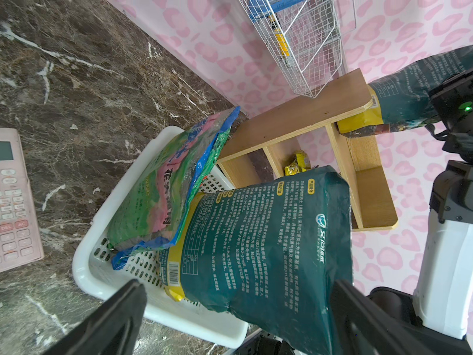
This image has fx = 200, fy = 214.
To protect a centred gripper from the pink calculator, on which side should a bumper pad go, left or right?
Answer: left
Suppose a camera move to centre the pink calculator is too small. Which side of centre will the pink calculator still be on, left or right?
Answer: left
